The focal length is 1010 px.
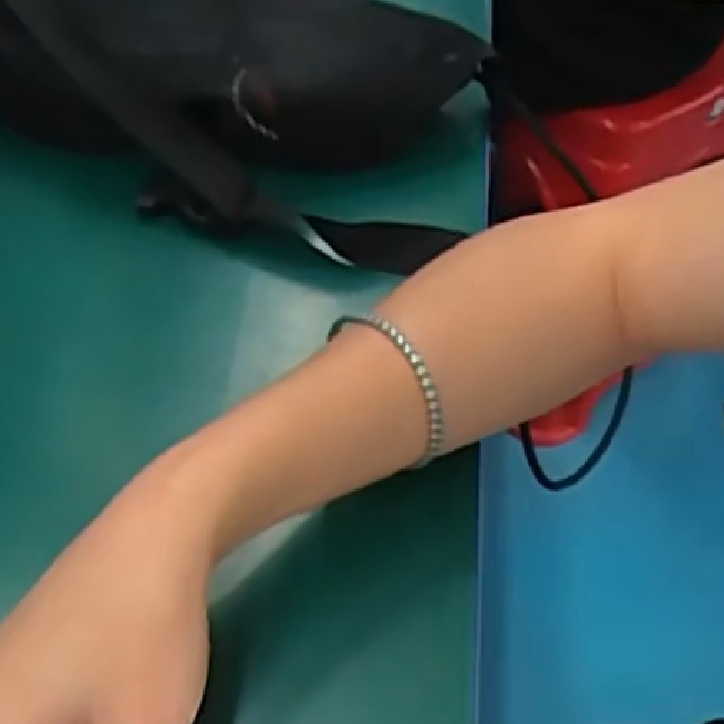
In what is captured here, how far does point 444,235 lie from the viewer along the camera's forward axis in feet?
1.58

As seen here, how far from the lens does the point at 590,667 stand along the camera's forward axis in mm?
1162

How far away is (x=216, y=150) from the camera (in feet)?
1.59

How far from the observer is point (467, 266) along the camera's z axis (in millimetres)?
376

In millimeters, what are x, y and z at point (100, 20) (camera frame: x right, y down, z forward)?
(-131, -171, 501)

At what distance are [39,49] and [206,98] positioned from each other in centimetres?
8.7

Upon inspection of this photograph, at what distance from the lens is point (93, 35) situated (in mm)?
497

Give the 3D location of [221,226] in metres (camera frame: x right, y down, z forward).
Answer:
(-0.069, -0.065, 0.485)

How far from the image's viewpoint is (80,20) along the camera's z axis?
19.54 inches

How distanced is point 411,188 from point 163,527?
0.30m

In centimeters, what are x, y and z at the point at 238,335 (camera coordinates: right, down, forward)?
(-5.8, -1.2, 46.3)

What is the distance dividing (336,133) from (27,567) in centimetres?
26.2

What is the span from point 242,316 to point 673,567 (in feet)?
2.72

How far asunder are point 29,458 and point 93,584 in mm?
151

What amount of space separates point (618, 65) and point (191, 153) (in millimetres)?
608

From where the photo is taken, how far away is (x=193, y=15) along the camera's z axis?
0.51 m

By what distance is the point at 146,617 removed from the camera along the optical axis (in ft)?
0.92

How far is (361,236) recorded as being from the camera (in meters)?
0.48
